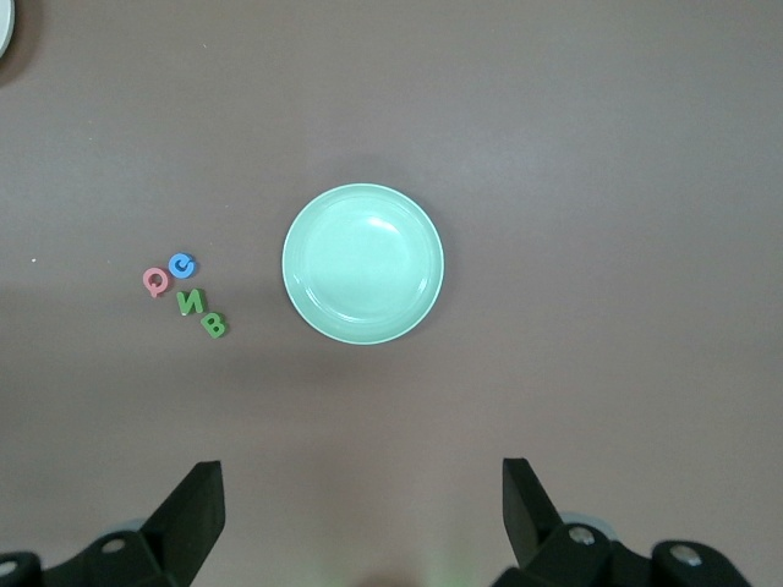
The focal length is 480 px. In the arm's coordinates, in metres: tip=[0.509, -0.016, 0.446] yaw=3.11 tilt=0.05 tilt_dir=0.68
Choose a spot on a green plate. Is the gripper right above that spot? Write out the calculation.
Green plate: pixel (365, 264)
Spot straight below the gripper: (396, 289)
Gap right in the image: about -0.039 m
Gap up in the image: about 0.033 m
Image right, in the arm's axes = (cos(yaw), sin(yaw)) = (cos(3.11), sin(3.11)) = (-1.000, 0.032)
Image up, in the arm's axes = (-sin(yaw), cos(yaw)) = (-0.032, -1.000)
Move = gap right * image right + gap up * image up = -0.039 * (-1.000, 0.032) + 0.033 * (-0.032, -1.000) = (0.038, -0.034) m
New position = tip + move = (0.509, -0.016) + (0.038, -0.034) = (0.547, -0.050) m
Distance to move = sqrt(0.038^2 + (-0.034)^2) = 0.051 m
Lined up (within 0.02 m)? 0.051 >= 0.02, so no
